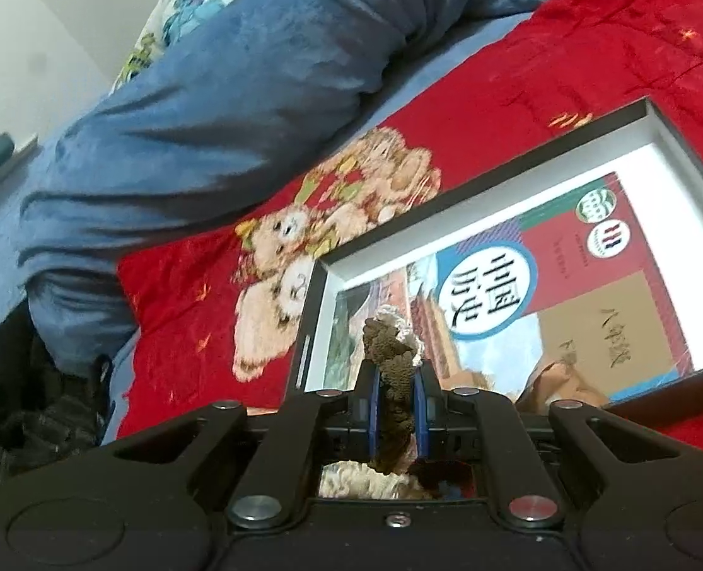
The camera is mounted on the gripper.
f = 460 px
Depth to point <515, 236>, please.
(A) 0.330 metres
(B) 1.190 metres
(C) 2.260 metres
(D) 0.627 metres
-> (A) 0.330 metres
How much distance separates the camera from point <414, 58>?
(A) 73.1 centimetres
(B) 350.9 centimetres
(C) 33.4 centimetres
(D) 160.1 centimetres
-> (A) 73.1 centimetres
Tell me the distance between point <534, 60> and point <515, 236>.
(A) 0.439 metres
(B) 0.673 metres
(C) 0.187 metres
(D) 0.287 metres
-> (D) 0.287 metres
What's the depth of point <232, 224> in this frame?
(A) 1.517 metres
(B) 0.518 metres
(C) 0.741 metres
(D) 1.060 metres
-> (C) 0.741 metres
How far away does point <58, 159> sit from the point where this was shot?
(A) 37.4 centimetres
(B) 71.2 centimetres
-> (B) 71.2 centimetres
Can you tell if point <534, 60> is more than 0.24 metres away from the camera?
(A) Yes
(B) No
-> (A) Yes
